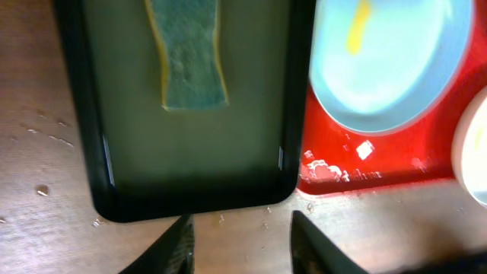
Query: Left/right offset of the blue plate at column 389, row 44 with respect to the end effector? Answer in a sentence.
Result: For the fingers to line up with the blue plate at column 389, row 44, the hand should shift 15.8cm to the right.
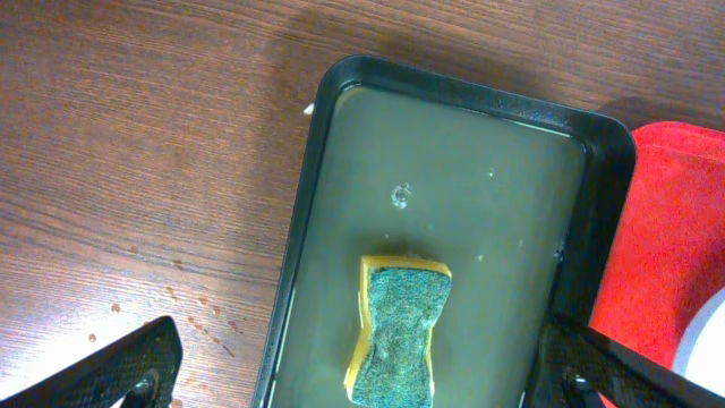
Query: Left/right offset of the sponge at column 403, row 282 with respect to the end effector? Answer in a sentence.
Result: For the fingers to line up with the sponge at column 403, row 282, the hand should shift 2.5cm to the right.
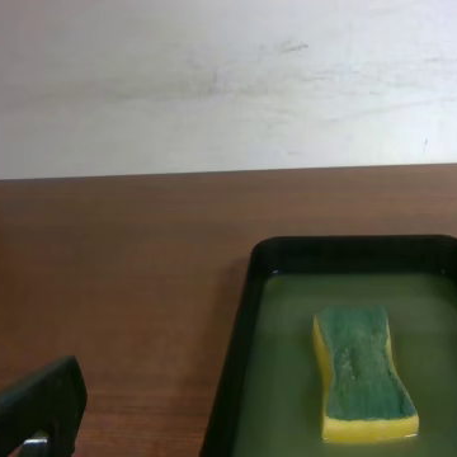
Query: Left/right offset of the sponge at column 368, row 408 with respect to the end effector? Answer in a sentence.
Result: For the fingers to line up with the sponge at column 368, row 408, the hand should shift 4.7cm to the right.
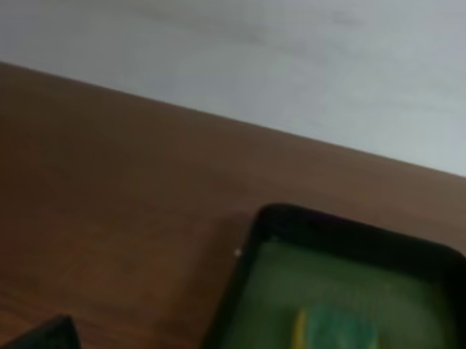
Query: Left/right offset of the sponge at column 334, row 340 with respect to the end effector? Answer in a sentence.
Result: For the fingers to line up with the sponge at column 334, row 340, the hand should shift 2.7cm to the right.
